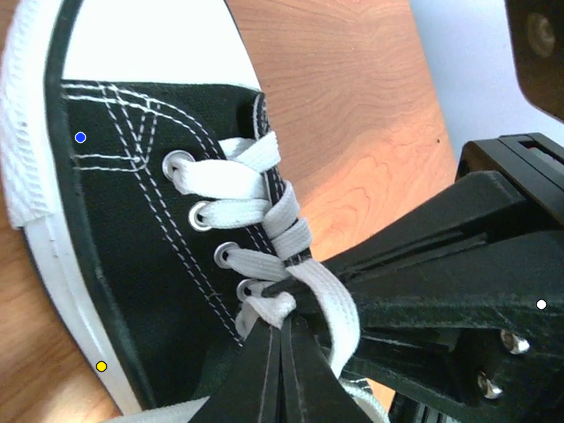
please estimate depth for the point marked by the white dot 0.066 m
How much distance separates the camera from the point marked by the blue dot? 0.086 m
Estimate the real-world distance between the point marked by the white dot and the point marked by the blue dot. 0.110 m
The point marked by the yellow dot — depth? 0.093 m
